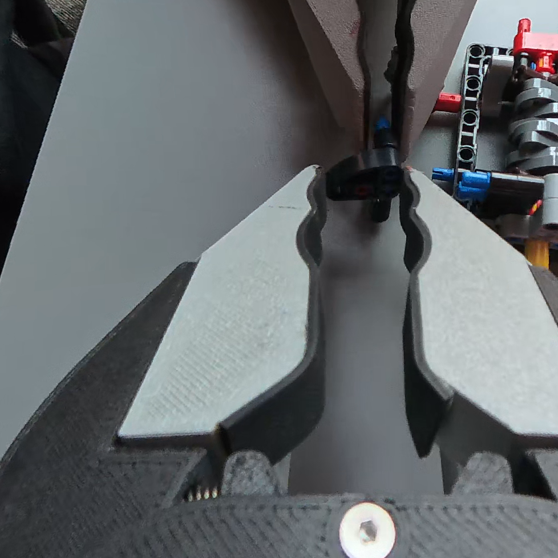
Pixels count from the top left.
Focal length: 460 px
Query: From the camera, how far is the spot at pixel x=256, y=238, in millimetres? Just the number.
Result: 105
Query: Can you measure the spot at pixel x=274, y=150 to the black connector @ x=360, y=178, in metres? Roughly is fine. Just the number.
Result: 0.06
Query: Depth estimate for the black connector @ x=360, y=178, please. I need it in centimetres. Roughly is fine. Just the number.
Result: 14
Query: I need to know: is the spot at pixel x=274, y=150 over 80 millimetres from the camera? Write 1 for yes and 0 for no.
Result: 1
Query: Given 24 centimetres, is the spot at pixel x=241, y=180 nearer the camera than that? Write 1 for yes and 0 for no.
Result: 1
